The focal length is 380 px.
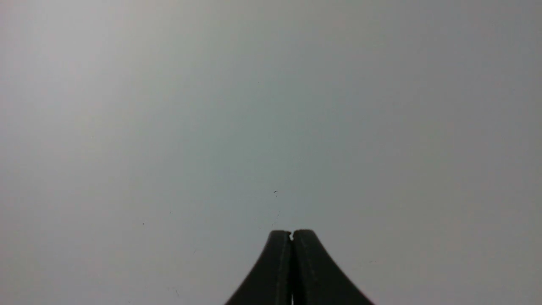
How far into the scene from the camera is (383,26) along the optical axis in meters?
0.316

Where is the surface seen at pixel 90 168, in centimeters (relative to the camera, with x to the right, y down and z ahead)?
(-16.9, 0.8, 34.5)

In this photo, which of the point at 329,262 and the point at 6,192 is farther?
the point at 6,192

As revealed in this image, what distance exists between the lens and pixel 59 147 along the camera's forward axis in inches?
13.66

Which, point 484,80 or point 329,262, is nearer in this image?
point 329,262

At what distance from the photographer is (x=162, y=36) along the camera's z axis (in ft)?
1.102

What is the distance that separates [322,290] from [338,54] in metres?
0.269

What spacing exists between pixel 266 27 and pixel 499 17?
188 millimetres

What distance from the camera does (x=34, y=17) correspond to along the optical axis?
34.5cm

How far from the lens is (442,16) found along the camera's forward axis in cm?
31.2

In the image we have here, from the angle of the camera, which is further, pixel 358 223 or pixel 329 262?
pixel 358 223

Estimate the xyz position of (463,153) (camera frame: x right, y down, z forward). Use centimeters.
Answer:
(14.9, -0.5, 31.2)

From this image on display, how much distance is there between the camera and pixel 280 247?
0.101 m

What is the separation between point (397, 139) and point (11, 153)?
0.343 meters

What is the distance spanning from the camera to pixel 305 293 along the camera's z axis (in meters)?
0.083

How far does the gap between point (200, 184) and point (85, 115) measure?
0.395 feet

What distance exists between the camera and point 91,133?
344mm

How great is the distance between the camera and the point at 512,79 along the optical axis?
0.307 m

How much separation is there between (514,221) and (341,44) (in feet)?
0.655

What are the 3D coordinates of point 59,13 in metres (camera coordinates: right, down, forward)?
(-0.195, -0.130, 0.343)

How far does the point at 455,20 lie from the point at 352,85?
9.6 centimetres
